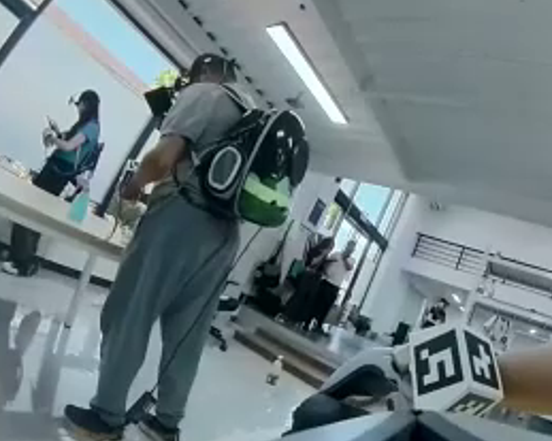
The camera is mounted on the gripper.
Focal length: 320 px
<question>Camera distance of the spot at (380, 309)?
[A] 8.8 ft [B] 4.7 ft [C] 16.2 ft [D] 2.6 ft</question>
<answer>C</answer>
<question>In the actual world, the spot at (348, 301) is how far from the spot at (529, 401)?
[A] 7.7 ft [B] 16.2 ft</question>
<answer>B</answer>
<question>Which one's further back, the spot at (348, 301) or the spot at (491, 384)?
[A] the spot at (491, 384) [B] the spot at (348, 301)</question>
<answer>B</answer>
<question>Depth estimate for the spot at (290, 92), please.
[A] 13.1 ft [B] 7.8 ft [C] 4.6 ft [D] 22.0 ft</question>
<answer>A</answer>
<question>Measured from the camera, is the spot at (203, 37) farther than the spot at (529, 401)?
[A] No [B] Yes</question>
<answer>B</answer>
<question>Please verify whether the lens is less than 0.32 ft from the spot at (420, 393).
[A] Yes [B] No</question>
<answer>B</answer>
